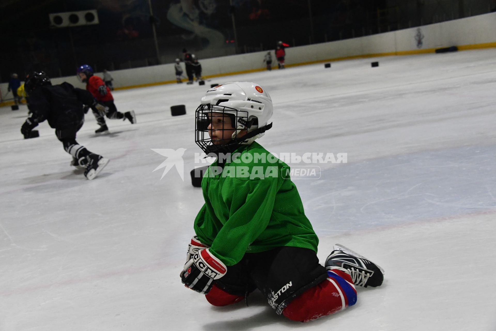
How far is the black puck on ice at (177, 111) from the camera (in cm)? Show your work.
Edge pixels: (170, 111), (185, 109)
True span ~ 23.2 cm
Apparent span = sqrt((185 - 170)**2 + (111 - 109)**2) = 15 px
Focal length ~ 490 px
Distance from the camera = focal length * true span / apparent span = 490 * 23.2 / 15 = 757.9 cm
